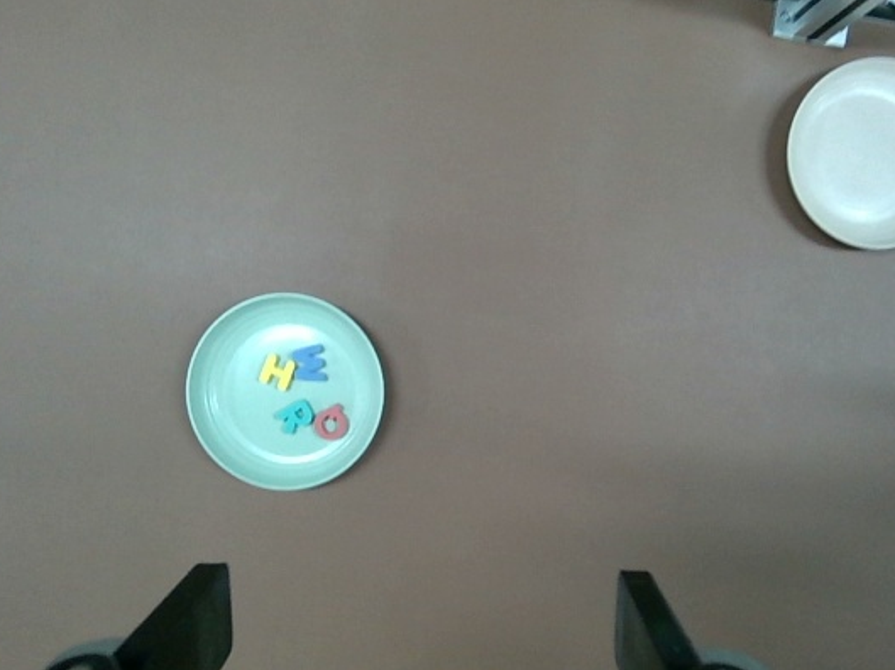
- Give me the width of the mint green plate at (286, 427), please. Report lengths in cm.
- Approx. 19.7 centimetres
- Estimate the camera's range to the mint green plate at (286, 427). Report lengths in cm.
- Approx. 67.6 centimetres
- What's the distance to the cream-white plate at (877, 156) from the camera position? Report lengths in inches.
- Approx. 27.3 inches
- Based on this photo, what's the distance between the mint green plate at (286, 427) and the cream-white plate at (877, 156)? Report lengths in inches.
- Approx. 27.0 inches
